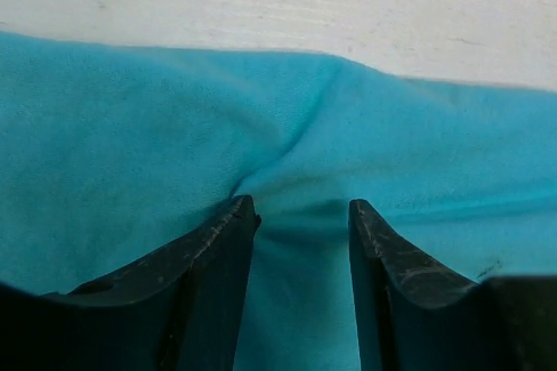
Could you work out how far sideways the hand needs to shift to line up with the teal cloth near 98,151 (inches)?
Answer: 2.4 in left or so.
In gripper-forward terms, how far away is the teal cloth near 98,151 from the tips (inches)?
Answer: Still 0.3 in.
